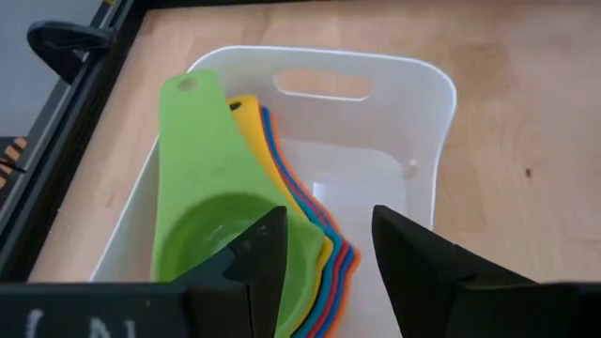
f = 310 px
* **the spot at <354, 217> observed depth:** 196 millimetres.
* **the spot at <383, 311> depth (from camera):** 170 millimetres.
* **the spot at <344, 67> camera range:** 159 millimetres.
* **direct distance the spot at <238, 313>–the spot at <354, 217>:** 148 millimetres.
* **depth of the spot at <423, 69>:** 144 millimetres.
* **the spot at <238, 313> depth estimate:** 55 millimetres.
